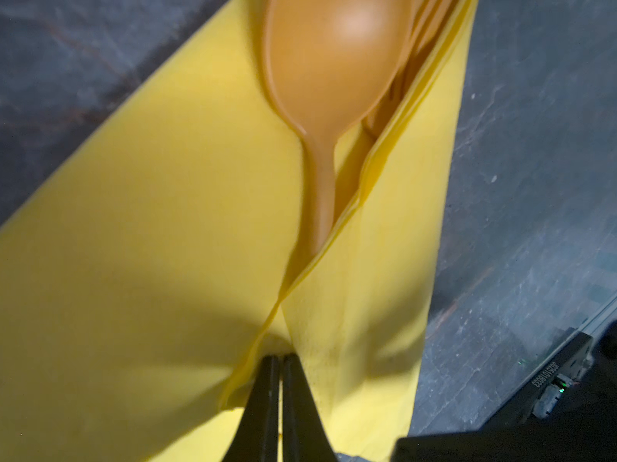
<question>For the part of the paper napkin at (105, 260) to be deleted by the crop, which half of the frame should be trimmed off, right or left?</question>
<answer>left</answer>
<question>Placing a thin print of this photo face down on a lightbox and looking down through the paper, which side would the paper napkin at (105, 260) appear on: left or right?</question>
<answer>right</answer>
